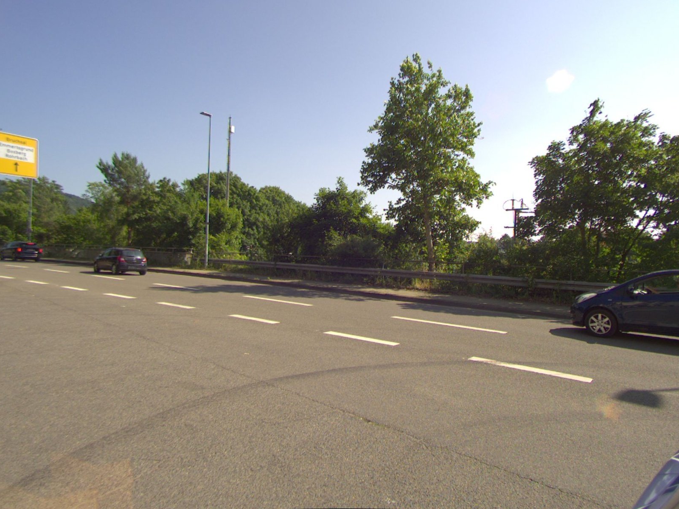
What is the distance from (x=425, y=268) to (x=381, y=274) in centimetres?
203

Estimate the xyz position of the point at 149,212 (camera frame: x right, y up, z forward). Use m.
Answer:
(-15.00, 3.21, 33.44)

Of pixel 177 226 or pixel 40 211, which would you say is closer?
pixel 177 226

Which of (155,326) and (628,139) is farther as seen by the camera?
(628,139)

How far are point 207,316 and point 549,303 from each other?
10.9 m

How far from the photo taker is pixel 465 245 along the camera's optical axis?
883 inches

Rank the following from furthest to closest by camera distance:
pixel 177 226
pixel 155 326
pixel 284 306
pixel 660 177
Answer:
1. pixel 177 226
2. pixel 660 177
3. pixel 284 306
4. pixel 155 326

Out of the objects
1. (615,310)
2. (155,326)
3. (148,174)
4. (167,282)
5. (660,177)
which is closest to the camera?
(155,326)

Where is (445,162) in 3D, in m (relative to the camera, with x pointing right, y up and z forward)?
(4.55, 3.80, 17.90)

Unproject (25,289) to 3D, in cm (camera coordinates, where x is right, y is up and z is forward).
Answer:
(-968, -105, 1317)

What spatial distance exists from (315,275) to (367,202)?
5376 millimetres

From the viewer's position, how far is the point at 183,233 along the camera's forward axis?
101 feet

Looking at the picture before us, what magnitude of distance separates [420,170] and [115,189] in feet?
103

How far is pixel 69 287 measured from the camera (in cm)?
1477

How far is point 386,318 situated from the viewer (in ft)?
33.8

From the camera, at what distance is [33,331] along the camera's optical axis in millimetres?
7059

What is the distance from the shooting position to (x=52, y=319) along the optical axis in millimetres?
8172

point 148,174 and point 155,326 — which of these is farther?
point 148,174

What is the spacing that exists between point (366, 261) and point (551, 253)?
8219 millimetres

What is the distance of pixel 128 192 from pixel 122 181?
1.60m

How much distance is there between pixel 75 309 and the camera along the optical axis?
960 centimetres

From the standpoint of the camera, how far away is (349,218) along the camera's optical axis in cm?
2326

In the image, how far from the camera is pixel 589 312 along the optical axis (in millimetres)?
9142
